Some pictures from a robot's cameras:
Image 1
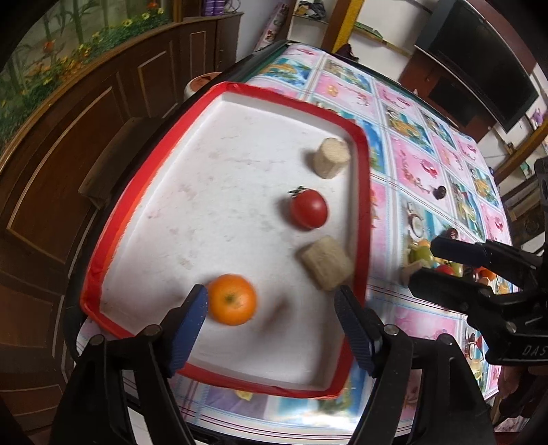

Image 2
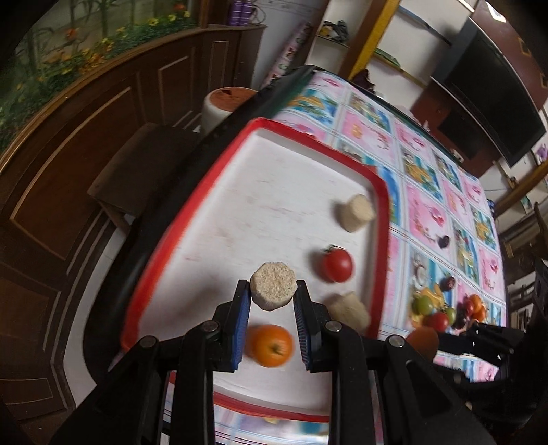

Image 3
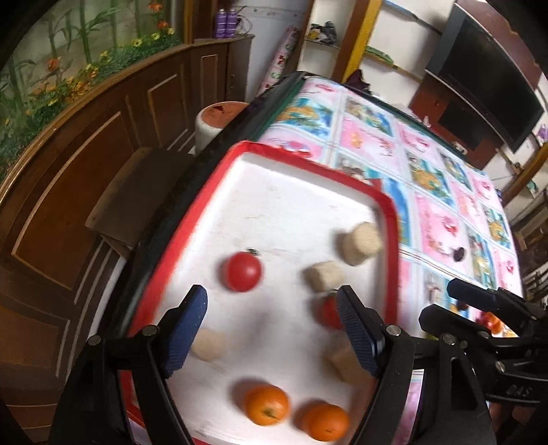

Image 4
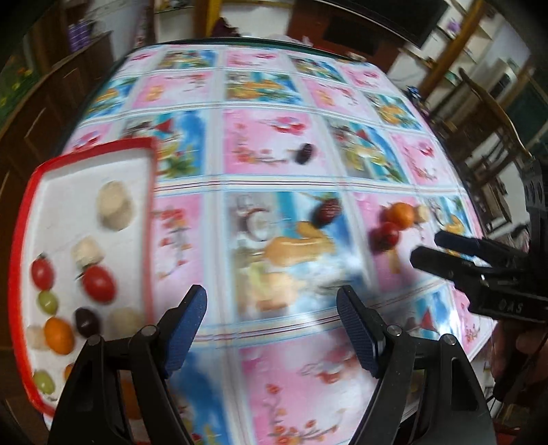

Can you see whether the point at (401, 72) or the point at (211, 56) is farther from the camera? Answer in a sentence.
Comparing the point at (211, 56) and the point at (401, 72), the more distant object is the point at (401, 72).
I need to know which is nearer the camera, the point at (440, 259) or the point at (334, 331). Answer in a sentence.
In this photo, of the point at (440, 259) and the point at (334, 331), the one closer to the camera is the point at (440, 259).
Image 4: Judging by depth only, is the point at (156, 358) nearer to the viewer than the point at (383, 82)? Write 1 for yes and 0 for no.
1
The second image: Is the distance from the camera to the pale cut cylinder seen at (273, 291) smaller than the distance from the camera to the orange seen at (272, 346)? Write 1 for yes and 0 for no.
1
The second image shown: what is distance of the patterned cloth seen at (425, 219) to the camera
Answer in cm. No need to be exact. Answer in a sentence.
The estimated depth of the patterned cloth seen at (425, 219) from the camera is 29 cm.
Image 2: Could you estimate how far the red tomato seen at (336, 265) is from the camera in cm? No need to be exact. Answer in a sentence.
The distance from the camera to the red tomato seen at (336, 265) comes out to 18 cm.
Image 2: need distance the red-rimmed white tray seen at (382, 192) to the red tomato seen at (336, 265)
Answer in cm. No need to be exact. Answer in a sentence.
Measured point to point, the red-rimmed white tray seen at (382, 192) and the red tomato seen at (336, 265) are 15 cm apart.
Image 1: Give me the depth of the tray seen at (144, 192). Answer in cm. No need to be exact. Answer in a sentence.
Judging by eye, the tray seen at (144, 192) is 16 cm from the camera.
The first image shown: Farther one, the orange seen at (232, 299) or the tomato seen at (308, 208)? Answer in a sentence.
Of the two, the orange seen at (232, 299) and the tomato seen at (308, 208), the farther is the tomato.
